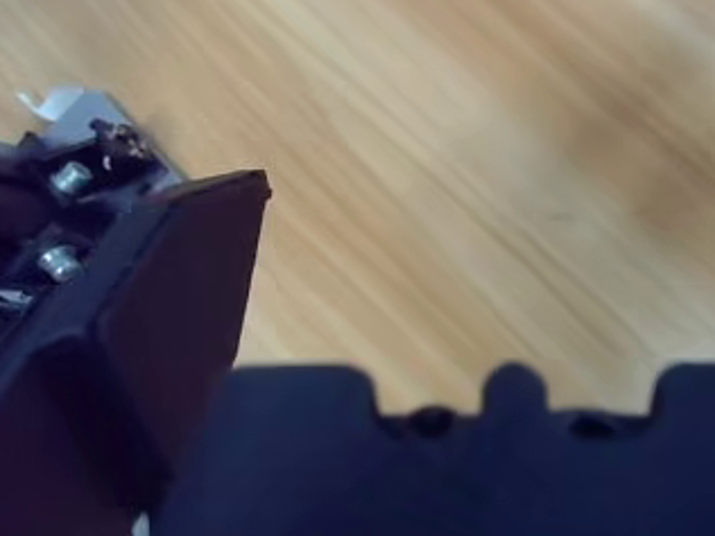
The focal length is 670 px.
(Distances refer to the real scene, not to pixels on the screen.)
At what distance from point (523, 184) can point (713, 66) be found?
4.11 inches

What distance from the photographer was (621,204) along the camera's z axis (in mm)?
290

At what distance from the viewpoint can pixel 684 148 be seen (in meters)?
0.281

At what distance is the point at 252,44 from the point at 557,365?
0.757 ft

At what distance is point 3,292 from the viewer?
0.342m

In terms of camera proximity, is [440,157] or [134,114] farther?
[134,114]

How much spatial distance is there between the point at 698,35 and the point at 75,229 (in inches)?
12.01

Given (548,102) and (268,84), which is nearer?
(548,102)

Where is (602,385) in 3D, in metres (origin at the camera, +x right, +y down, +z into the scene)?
(0.107, 0.053, 0.288)

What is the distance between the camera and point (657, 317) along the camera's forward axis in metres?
0.281

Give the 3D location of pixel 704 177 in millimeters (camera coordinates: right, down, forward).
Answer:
(154, -40, 277)

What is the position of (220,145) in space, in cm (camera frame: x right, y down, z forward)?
(-7.0, -6.4, 37.2)

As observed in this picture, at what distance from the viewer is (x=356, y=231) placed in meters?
0.339

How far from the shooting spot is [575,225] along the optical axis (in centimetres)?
29.8

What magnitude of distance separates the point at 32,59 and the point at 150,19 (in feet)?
0.248

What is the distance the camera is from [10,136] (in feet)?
1.382

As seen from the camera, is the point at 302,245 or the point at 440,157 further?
the point at 302,245

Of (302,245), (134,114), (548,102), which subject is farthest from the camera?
(134,114)

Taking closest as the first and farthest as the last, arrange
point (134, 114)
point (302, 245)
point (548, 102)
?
point (548, 102), point (302, 245), point (134, 114)

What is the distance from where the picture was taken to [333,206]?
34.5 centimetres

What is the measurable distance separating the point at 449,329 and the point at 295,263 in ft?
0.280

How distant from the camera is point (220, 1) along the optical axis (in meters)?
0.380

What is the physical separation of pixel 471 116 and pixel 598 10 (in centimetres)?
8.1
